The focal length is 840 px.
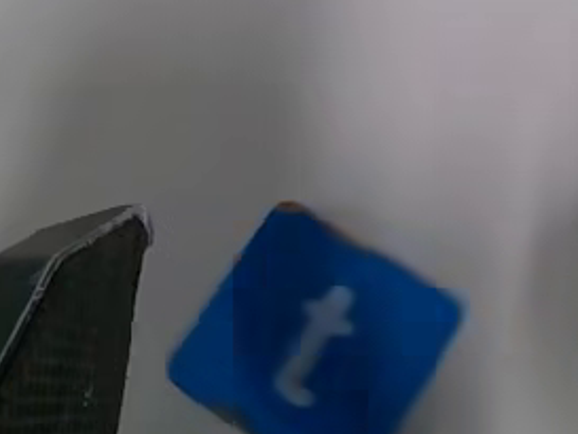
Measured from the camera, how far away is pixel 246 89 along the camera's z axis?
0.140 m

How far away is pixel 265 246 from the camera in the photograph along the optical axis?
0.411 ft

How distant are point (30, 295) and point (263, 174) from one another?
66 mm

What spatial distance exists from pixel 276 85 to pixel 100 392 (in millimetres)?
71

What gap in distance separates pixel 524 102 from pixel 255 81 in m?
0.046

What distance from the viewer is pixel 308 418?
0.382ft

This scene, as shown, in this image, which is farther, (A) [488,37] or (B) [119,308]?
(A) [488,37]

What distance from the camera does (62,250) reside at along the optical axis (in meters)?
0.079

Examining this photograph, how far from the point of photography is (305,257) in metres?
0.124

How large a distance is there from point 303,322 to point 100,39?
6.1 cm

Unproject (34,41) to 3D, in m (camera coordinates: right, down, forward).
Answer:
(-0.044, -0.030, 0.142)

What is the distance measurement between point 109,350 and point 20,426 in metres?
0.022

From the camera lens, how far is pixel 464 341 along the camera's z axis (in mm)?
127

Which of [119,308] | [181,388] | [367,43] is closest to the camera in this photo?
[119,308]

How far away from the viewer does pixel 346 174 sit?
13.5 cm

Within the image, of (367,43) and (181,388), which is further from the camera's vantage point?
(367,43)

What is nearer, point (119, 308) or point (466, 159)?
point (119, 308)

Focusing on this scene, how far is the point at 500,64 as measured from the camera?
14.4cm

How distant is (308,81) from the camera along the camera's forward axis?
0.463 feet

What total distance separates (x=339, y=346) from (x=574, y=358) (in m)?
0.037

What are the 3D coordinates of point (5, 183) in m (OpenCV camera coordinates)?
(-0.045, -0.005, 0.133)

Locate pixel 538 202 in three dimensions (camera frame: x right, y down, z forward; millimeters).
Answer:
(41, -2, 136)

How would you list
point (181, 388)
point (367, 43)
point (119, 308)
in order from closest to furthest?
point (119, 308)
point (181, 388)
point (367, 43)
